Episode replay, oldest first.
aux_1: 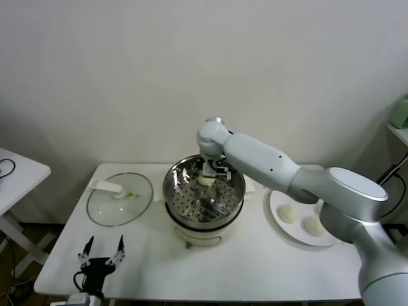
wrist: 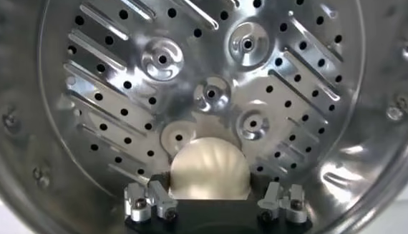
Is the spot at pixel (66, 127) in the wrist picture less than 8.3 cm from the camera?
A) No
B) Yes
A
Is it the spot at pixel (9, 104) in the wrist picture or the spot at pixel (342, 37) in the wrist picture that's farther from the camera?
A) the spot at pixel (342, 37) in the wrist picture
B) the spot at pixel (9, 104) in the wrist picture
A
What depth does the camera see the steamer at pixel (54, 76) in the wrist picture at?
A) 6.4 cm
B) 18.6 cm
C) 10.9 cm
B
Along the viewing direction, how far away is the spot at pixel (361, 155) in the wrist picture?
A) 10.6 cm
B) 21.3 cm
B
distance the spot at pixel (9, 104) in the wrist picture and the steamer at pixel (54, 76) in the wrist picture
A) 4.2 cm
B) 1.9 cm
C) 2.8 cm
A
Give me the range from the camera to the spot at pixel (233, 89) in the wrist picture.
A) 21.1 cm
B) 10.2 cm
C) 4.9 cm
A
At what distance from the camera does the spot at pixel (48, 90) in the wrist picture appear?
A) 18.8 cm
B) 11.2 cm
A
